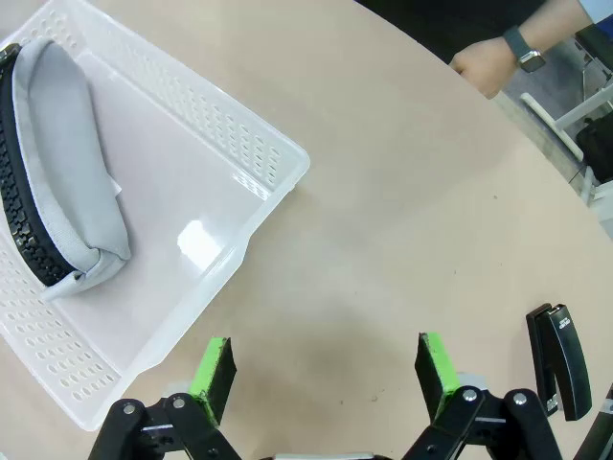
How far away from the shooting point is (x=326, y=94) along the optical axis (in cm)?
28.9

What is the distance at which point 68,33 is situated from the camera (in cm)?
23.1

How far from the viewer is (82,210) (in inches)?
8.10

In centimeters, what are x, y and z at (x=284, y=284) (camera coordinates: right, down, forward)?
(-1.6, 3.4, 25.9)

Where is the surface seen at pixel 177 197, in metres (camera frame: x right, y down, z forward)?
(-0.101, -0.032, 0.259)

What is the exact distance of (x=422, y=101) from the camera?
301mm

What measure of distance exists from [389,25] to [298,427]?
1.282 ft

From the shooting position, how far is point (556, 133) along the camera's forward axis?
129.7 centimetres

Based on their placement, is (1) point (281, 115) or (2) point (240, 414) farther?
(1) point (281, 115)

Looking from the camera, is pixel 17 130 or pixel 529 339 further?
pixel 529 339

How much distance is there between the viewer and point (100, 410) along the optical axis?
6.53 inches

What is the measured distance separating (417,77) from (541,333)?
0.273m

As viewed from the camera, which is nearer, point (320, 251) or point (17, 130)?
point (17, 130)

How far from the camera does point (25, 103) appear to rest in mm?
166

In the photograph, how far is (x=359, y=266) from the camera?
0.267 m

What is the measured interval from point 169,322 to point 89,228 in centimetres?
9.4

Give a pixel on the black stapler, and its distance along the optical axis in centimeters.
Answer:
[563, 359], 23.5 centimeters

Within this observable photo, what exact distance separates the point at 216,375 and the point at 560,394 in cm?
30.7
